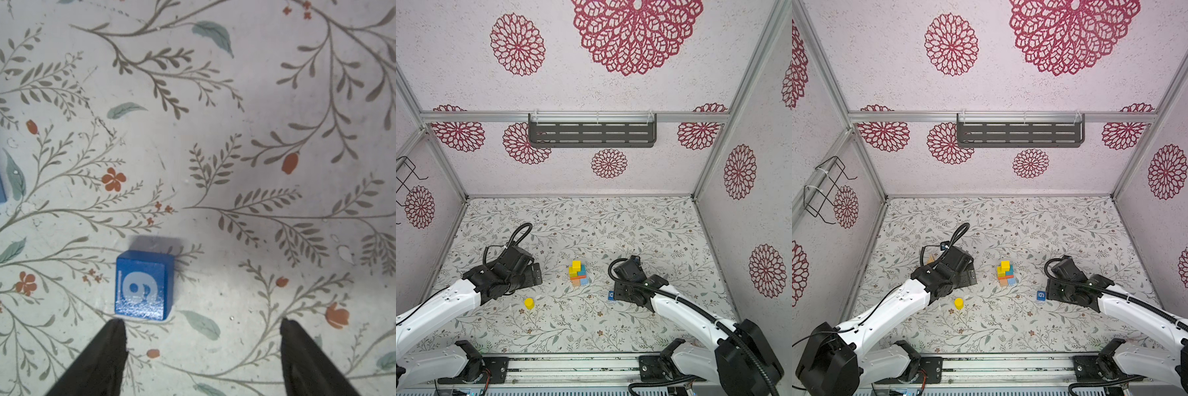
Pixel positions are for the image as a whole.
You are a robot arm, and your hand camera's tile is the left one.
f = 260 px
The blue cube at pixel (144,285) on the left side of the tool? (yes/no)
Yes.
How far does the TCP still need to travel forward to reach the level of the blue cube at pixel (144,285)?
Roughly 4.1 cm.
